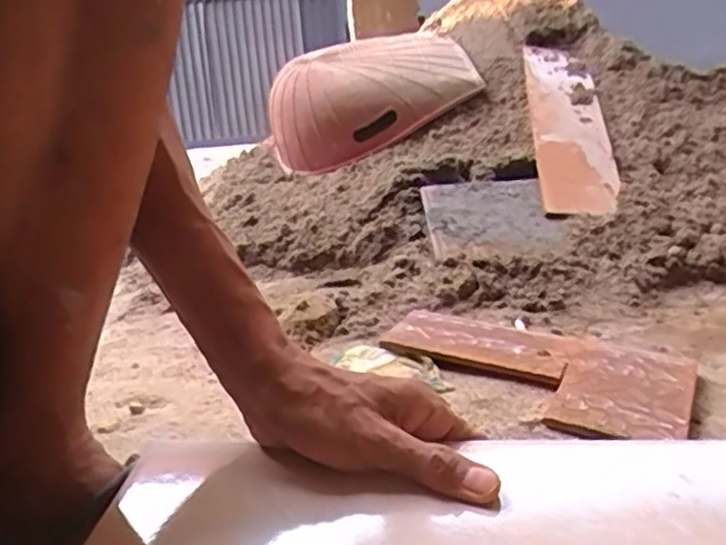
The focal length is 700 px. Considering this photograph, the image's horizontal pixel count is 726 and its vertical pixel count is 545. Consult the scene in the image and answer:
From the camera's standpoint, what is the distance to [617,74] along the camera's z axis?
1.204m

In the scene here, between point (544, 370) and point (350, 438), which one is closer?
point (350, 438)

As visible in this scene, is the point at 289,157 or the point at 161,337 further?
the point at 289,157

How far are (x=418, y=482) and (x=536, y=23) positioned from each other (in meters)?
1.153

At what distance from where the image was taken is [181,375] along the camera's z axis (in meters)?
0.747

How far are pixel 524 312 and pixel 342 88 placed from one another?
594 millimetres

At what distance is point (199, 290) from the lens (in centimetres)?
42.0

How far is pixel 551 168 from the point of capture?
1030 mm

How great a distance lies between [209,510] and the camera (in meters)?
0.374

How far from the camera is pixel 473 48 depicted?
132.2 centimetres

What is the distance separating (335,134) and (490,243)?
0.417 m

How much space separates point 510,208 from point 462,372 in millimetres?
385

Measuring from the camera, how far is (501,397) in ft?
2.106

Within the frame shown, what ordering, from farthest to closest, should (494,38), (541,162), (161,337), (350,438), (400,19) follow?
(400,19)
(494,38)
(541,162)
(161,337)
(350,438)

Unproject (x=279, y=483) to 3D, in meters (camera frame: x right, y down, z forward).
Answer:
(-0.046, 0.116, 0.386)

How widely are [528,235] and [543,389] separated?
0.341 meters

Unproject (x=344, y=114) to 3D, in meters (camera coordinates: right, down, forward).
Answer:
(-0.032, -0.272, 1.203)

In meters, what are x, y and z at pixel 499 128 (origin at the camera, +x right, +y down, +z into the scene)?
(0.222, -0.235, 1.143)

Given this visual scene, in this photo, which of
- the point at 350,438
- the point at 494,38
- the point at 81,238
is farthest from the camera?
the point at 494,38

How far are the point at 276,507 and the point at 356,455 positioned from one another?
0.163ft

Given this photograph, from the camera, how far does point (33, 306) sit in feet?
1.129

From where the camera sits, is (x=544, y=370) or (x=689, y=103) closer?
(x=544, y=370)

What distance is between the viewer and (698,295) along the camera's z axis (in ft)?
2.761
